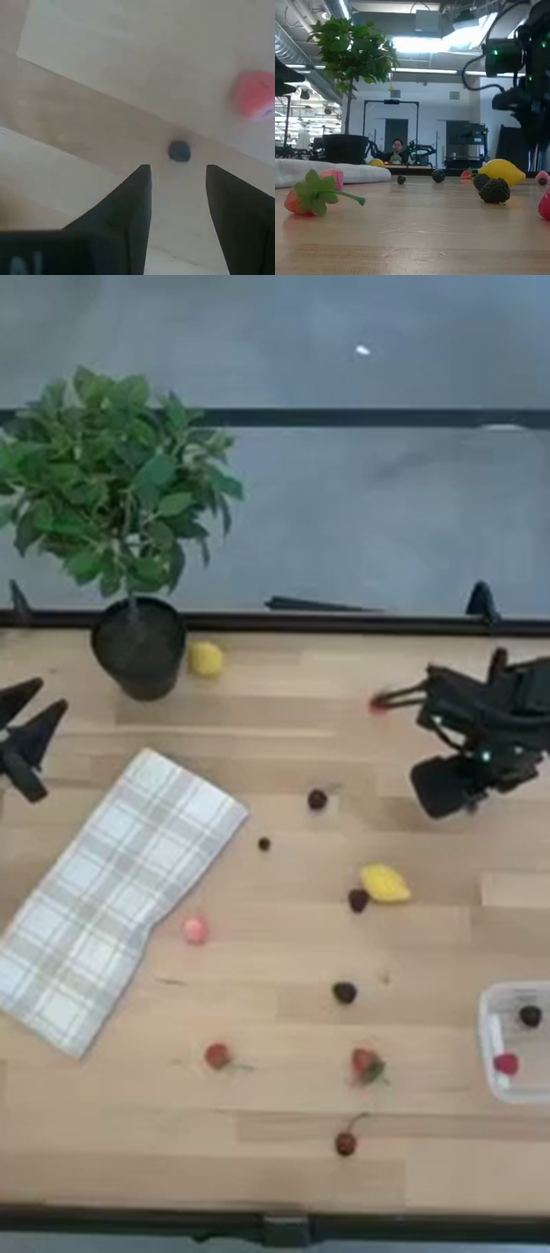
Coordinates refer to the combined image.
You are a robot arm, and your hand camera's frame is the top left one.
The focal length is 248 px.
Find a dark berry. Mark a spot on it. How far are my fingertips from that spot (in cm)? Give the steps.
Where the fingertips would meet: at (183, 180), depth ≈ 10.9 cm
Dark berry: at (179, 151), depth ≈ 17.0 cm
Ahead = object depth - fingertip depth = 17.0 - 10.9 = 6.1 cm
Right of the fingertips ≈ 0.3 cm
Down from the fingertips ≈ -0.9 cm
Straight-line distance = sqrt(ahead^2 + right^2 + down^2) = sqrt(6.1^2 + 0.3^2 + (-0.9)^2) = 6.2 cm
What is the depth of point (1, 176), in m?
0.178
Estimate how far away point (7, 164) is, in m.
0.176
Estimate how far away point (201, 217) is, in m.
0.184
